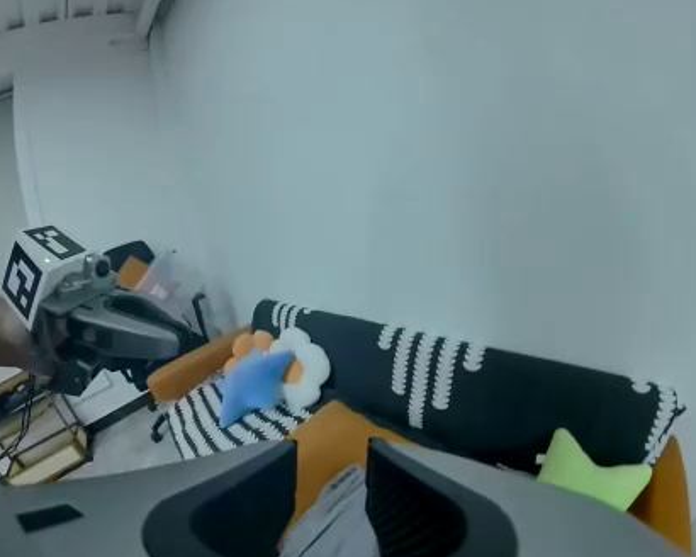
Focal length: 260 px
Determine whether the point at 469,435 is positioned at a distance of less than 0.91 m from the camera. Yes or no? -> yes
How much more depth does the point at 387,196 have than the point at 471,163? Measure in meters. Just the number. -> 0.166
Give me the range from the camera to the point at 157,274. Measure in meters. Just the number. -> 1.251
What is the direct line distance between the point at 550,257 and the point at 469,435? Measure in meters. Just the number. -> 0.492
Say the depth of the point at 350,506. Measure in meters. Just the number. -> 0.375
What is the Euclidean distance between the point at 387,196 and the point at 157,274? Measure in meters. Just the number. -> 1.312
